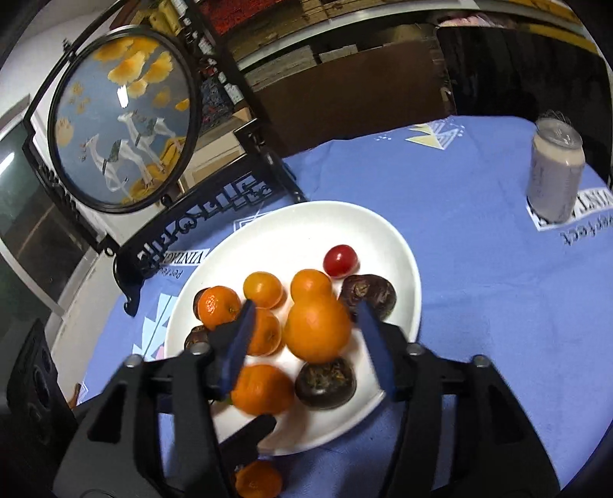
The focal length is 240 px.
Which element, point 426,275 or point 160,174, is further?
point 160,174

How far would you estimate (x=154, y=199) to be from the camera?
0.313 metres

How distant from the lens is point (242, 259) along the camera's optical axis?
11.18 inches

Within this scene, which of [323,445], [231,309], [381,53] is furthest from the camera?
[381,53]

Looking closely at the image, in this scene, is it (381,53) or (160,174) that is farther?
(381,53)

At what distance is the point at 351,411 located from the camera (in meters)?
0.111

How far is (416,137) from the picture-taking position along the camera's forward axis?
32.9 cm

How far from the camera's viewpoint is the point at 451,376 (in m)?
0.064

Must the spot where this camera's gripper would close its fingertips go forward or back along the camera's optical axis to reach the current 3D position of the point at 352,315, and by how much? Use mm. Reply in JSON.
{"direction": "forward", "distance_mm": 35}

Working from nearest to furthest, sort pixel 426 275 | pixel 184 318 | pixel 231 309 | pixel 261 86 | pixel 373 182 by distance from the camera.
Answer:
pixel 426 275 < pixel 231 309 < pixel 184 318 < pixel 373 182 < pixel 261 86

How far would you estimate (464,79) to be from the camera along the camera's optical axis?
521 mm

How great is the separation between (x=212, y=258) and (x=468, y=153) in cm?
37.3

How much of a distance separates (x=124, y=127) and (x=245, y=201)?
23.7 centimetres

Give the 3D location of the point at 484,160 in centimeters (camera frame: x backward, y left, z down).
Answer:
(-23.2, -23.6, -11.0)

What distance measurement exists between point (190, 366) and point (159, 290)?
360mm

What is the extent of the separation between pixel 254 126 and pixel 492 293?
0.339 metres

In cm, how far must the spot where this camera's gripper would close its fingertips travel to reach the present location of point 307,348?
2.6

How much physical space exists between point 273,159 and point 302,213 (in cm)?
10.0

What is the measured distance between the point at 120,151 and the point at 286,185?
270 millimetres

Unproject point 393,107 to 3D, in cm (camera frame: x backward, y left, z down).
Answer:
(-77.3, -34.2, -53.7)

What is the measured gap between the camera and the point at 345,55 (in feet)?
2.352

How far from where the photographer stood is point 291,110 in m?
0.915

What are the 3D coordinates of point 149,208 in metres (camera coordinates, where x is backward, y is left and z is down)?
(-1.184, 0.948, -0.212)

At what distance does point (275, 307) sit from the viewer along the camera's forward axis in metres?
0.220

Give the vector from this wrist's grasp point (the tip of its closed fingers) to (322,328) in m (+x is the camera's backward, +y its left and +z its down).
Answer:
(-0.002, -0.008, 0.014)

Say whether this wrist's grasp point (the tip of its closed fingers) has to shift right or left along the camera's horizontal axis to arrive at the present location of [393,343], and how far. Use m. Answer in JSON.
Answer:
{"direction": "right", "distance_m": 0.033}
